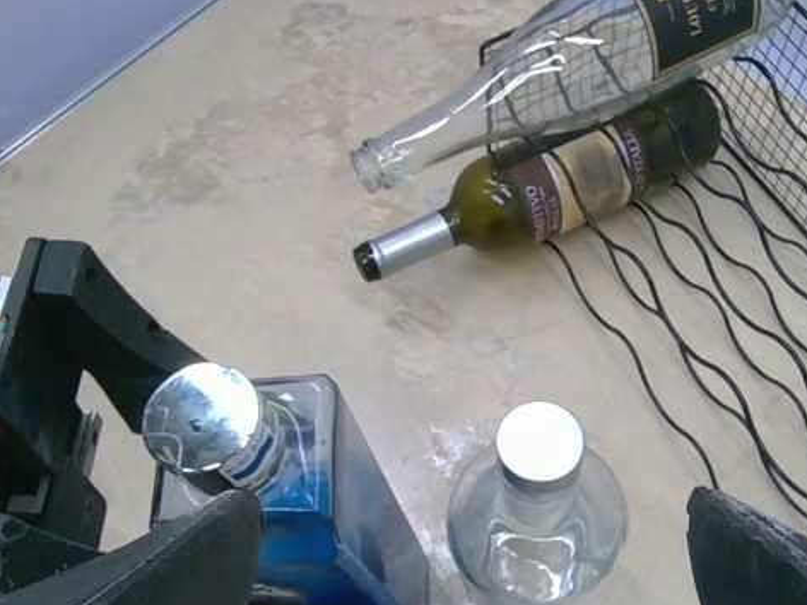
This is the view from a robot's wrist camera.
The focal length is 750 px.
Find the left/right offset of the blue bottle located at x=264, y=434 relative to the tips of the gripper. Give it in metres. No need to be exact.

Compared with the fingertips, the blue bottle located at x=264, y=434 sits off to the side by 0.06 metres left.

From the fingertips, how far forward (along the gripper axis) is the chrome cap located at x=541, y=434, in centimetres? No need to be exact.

The along-axis distance from the fingertips to the chrome cap located at x=541, y=434 works out to 10 centimetres.

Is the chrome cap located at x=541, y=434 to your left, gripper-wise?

Nope.

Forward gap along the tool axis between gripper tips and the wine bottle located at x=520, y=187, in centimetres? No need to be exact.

Ignoring sideways offset, the wine bottle located at x=520, y=187 is ahead of the fingertips along the gripper's pointing direction by 40 centimetres.

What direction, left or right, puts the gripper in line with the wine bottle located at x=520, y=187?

To line up with the wine bottle located at x=520, y=187, the gripper must shift right.

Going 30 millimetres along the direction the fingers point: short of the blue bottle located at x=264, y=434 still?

Yep.

